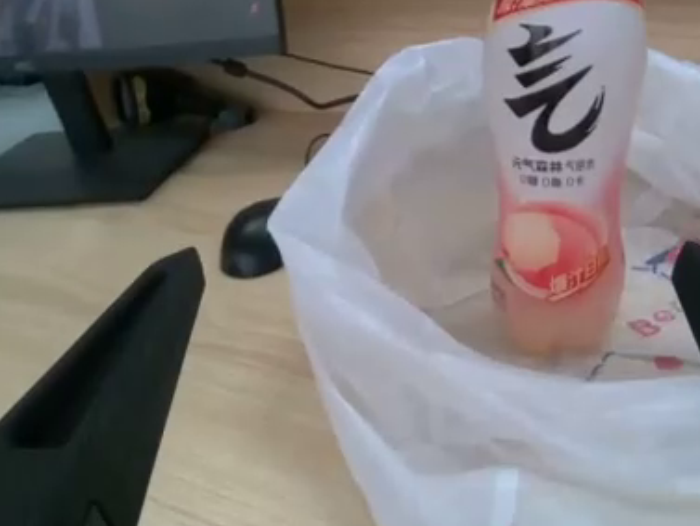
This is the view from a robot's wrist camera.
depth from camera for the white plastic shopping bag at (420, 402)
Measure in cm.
~22.7 cm
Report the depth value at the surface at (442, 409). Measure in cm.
~22.5 cm
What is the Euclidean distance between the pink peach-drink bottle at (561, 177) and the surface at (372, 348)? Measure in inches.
~4.2 in
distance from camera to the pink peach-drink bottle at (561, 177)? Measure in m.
~0.254 m
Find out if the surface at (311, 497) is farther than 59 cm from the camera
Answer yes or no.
no
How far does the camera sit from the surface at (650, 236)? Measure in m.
~0.381 m
